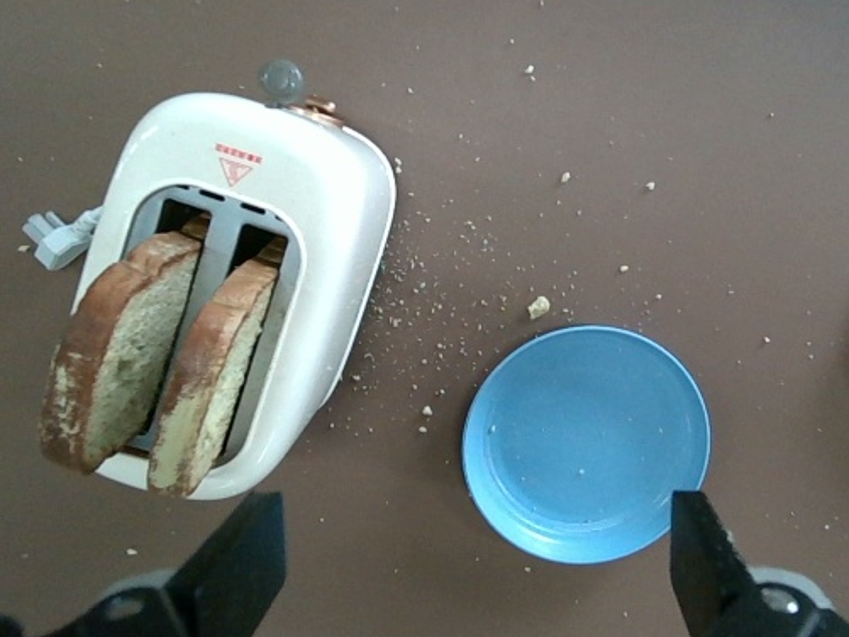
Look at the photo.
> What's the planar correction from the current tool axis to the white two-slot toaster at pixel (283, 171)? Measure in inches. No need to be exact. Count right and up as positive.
-4, 4
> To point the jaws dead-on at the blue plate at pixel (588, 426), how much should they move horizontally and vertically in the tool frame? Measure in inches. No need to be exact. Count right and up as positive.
3, -4
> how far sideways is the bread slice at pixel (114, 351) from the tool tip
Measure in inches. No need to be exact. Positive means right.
-7
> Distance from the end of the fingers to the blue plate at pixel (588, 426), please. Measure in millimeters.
383
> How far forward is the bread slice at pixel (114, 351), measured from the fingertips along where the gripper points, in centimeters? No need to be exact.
12
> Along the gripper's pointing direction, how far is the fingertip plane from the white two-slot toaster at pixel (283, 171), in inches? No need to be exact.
7
